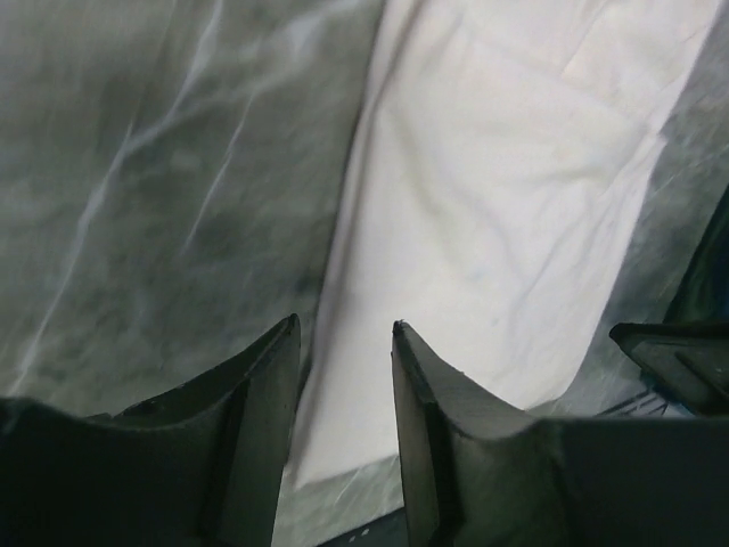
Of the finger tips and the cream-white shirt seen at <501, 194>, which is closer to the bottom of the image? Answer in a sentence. The finger tips are closer to the bottom edge than the cream-white shirt seen at <501, 194>.
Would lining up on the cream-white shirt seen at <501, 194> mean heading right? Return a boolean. true
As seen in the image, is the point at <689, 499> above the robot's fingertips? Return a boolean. False.
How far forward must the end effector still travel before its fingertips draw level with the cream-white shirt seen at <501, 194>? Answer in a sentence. The forward distance from the fingertips along the gripper's pointing direction to the cream-white shirt seen at <501, 194> is 94 millimetres.
